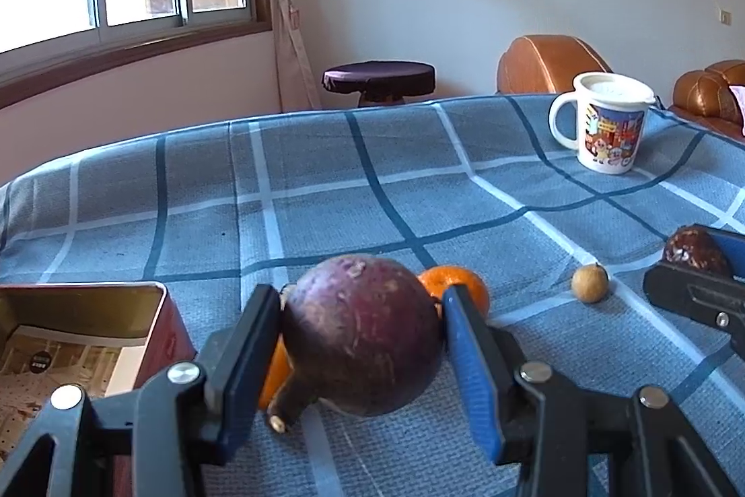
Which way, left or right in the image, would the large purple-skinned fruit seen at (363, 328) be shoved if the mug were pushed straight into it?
Left

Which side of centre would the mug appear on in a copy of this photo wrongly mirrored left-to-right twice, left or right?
Right

